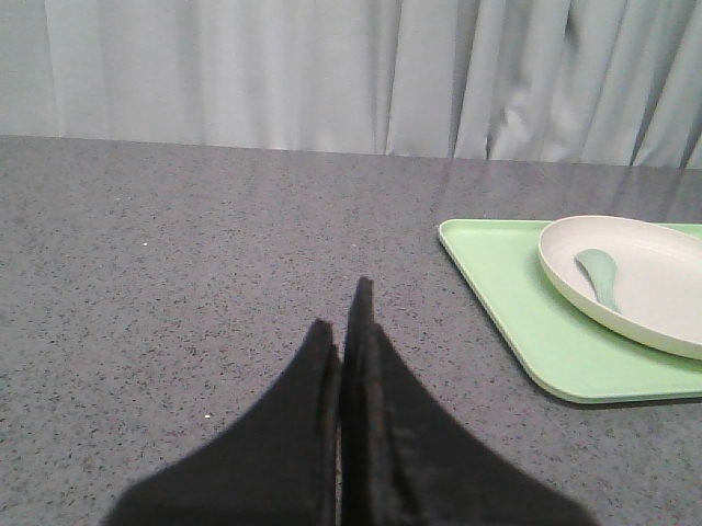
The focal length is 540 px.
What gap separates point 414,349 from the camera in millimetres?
413

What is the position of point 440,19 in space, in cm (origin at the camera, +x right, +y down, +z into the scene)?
(11.7, -29.1, 71.7)

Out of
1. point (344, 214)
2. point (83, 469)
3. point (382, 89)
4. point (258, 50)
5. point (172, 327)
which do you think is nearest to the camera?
point (83, 469)

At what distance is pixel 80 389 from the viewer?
0.342 metres

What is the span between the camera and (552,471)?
1.075ft

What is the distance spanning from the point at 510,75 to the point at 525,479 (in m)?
0.805

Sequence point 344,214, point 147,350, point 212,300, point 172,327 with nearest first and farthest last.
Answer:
point 147,350 → point 172,327 → point 212,300 → point 344,214

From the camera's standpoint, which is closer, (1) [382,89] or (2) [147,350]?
(2) [147,350]

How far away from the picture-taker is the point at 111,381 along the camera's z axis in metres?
0.350

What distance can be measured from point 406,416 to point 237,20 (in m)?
0.694

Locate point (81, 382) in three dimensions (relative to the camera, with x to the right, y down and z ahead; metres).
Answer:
(-0.172, 0.092, 0.346)

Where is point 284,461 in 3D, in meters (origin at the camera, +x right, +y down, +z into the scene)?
(-0.008, 0.027, 0.065)

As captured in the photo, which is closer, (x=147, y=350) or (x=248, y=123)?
(x=147, y=350)

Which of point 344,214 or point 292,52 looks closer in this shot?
point 344,214

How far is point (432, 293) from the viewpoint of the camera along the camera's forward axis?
1.593 feet

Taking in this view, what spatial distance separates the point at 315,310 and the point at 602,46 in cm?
61.4

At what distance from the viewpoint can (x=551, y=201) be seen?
717 mm

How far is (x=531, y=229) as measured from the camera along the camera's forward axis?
61.4cm

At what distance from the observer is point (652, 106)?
0.858 meters

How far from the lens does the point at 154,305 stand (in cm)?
42.5

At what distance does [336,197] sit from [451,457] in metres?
0.582

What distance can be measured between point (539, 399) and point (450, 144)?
511 mm

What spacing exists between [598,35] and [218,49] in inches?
20.83
